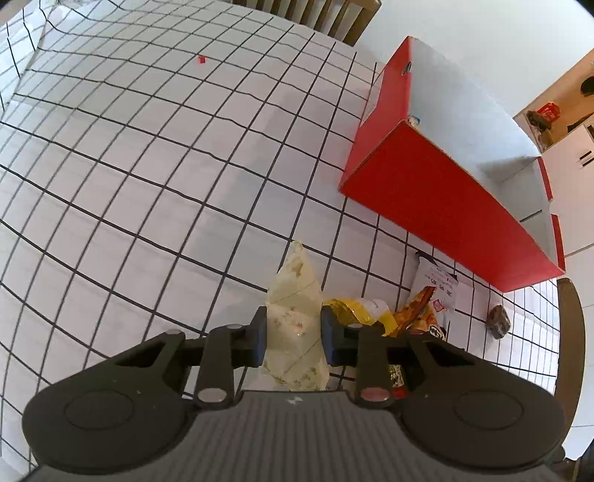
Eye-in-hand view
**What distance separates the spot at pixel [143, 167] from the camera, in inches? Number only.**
8.3

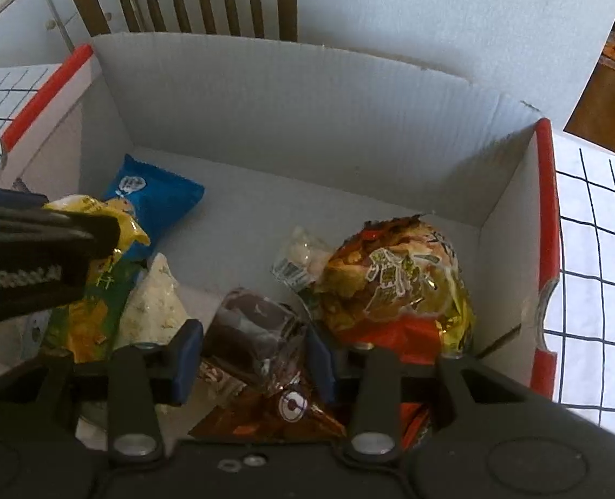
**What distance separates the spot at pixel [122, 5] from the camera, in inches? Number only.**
25.5

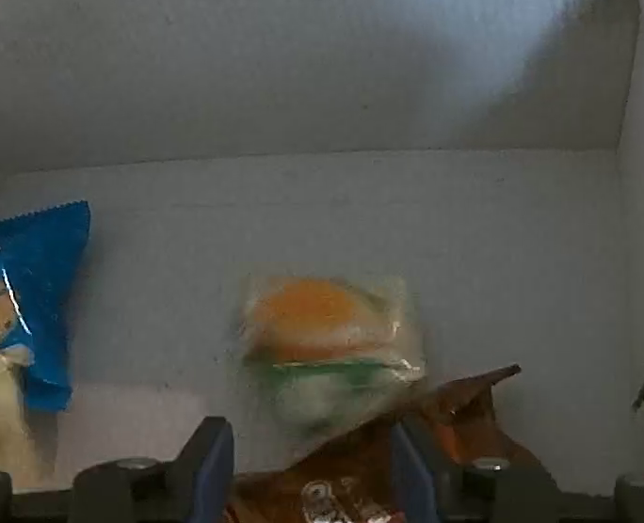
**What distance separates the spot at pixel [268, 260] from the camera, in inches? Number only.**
10.2

